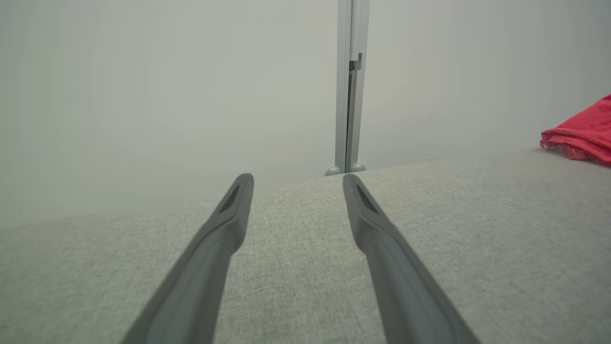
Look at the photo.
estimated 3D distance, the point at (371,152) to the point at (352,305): 49.9 cm
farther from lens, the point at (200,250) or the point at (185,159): the point at (185,159)
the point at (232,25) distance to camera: 41.4 cm
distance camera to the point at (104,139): 42.5 cm
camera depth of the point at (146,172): 46.7 cm
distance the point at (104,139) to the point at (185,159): 14.7 cm
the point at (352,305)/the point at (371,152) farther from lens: the point at (371,152)
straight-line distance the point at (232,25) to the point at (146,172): 33.3 cm
